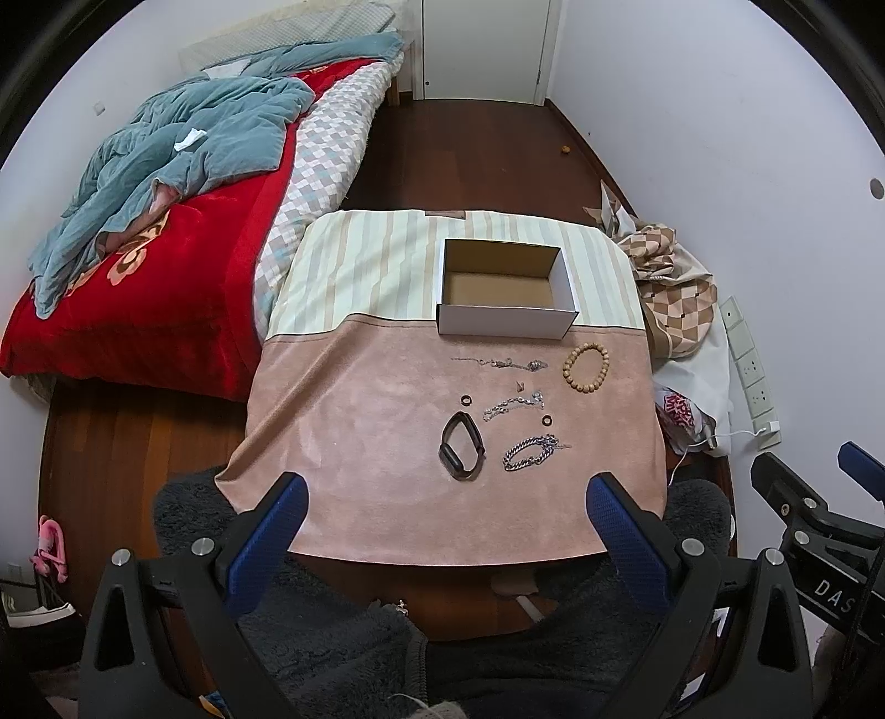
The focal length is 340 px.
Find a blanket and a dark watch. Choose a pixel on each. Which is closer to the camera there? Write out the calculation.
Blanket: at (358, 387), depth ≈ 43.2 cm
Dark watch: at (453, 463), depth ≈ 39.0 cm
Depths: 39.0 < 43.2
Closer to the camera: dark watch
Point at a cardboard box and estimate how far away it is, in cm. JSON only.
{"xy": [496, 288], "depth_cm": 50.2}
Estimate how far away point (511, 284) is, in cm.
50.7
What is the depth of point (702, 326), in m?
0.722
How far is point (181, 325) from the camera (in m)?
0.482
